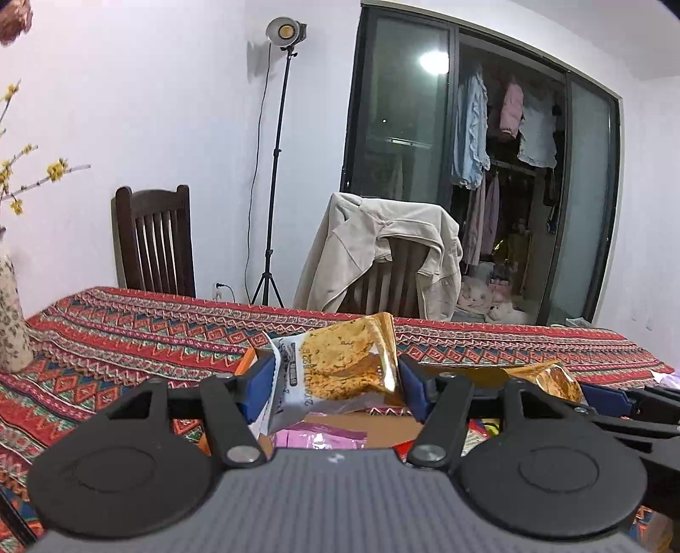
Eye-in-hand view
### Is the pink packet located at (319, 440) at less than 10 cm from the camera?
[A] No
[B] Yes
[A]

### What's the camera's distance to the beige jacket located at (383, 251)?
[A] 75.1 cm
[B] 113.3 cm
[B]

### Which would the camera see as farther away: the open cardboard box located at (383, 430) or the orange-and-white oat crisp packet located at (340, 366)?
[A] the orange-and-white oat crisp packet
[B] the open cardboard box
[B]

### I want to know how far the light stand located at (273, 180) is from the camera.
[A] 165.5 cm
[B] 760.4 cm
[C] 1629.8 cm
[D] 354.8 cm
[A]

### Check if pixel (202, 479) is closer to camera than pixel (343, 50).
[A] Yes
[B] No
[A]

### Can you tell if pixel (361, 434) is more than 50 cm away from the camera?
[A] No
[B] Yes
[A]

### Out of pixel (198, 198) and pixel (383, 82), which is closer in?
[A] pixel (383, 82)
[B] pixel (198, 198)
[B]

### What's the z-distance of pixel (219, 245) from the camera?
[A] 140.2 cm
[B] 251.5 cm
[A]

